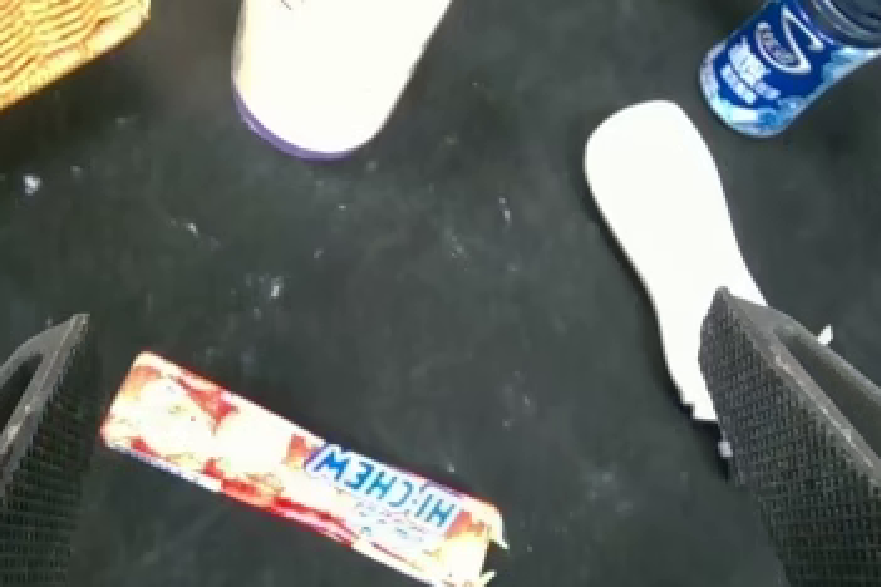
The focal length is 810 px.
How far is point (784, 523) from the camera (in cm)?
9.8
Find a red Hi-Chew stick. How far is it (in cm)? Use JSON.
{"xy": [299, 475], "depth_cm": 24.8}
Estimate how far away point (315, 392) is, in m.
0.28
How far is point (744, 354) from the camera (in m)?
0.11
